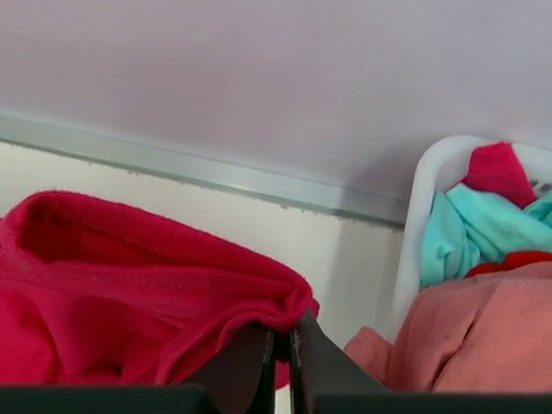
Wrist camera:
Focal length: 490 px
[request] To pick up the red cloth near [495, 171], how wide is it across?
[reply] Roughly 3.1 centimeters
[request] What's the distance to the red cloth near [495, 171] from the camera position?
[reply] Roughly 31.1 centimeters
